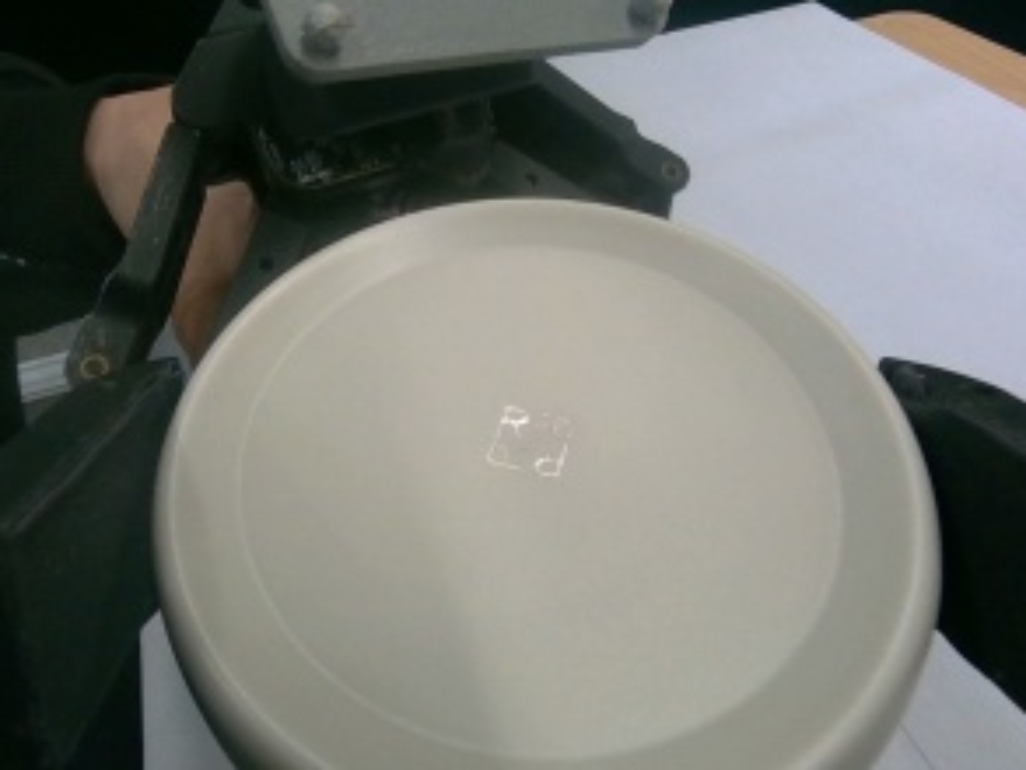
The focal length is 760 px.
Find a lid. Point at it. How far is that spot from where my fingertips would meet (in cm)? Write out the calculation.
Where the fingertips would meet: pixel (514, 393), depth ≈ 11.2 cm
Lid: pixel (544, 516), depth ≈ 7.5 cm
Forward = object depth - fingertip depth = 7.5 - 11.2 = -3.7 cm
Right of the fingertips ≈ 0.0 cm
Down from the fingertips ≈ 1.0 cm
Total distance = √(forward² + right² + down²) = √((-3.7)² + 0.0² + 1.0²) = 3.8 cm
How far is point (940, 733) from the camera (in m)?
0.206
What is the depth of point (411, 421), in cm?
8.1
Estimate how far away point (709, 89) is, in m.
0.478
